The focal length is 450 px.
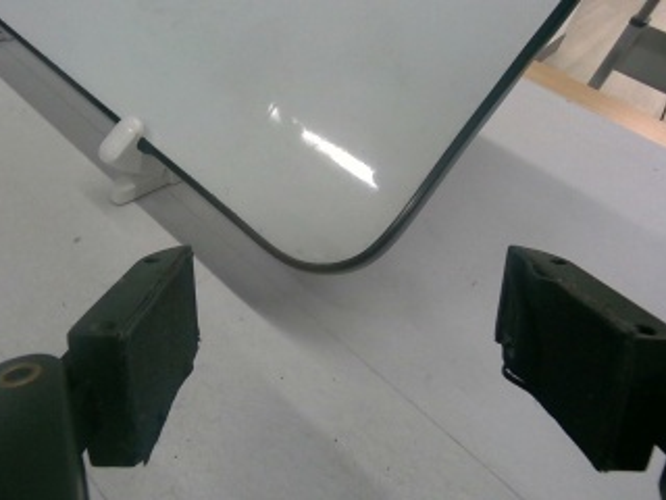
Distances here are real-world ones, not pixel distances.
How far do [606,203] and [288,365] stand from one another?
222 mm

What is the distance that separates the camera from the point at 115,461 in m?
0.070

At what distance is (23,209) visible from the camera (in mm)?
190

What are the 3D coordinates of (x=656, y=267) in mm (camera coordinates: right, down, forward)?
(171, 9, 248)

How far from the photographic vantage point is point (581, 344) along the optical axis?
7.7 cm

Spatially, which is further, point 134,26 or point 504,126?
point 504,126

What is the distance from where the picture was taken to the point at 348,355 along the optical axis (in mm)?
176

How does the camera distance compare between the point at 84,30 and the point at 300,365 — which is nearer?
the point at 300,365

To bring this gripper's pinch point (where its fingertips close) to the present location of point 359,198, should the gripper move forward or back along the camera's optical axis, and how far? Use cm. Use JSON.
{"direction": "forward", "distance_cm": 4.5}

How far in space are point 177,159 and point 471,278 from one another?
0.463 ft

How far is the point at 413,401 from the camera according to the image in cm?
16.9

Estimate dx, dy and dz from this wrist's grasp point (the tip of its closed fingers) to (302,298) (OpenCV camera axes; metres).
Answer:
(-0.015, 0.014, 0.075)

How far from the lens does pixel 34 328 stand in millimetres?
157

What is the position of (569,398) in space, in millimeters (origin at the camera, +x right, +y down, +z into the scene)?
(41, 26, 80)

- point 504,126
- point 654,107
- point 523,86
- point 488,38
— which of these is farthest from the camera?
point 654,107

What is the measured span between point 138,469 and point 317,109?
135mm

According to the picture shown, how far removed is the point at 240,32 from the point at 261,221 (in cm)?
8.2

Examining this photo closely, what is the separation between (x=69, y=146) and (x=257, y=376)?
0.155 m

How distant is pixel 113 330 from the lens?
0.066 metres

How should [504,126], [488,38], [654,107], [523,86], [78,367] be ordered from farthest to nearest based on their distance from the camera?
[654,107] > [523,86] > [504,126] > [488,38] > [78,367]

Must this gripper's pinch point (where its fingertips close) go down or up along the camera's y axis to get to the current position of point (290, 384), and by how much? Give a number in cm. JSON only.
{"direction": "down", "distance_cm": 4.2}

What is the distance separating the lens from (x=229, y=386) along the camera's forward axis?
15.8cm

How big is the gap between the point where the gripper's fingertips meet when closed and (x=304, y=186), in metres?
0.060

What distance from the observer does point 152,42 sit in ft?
0.640

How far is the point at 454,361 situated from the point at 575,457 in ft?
0.171

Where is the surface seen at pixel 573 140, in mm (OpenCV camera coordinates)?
(165, -75, 320)
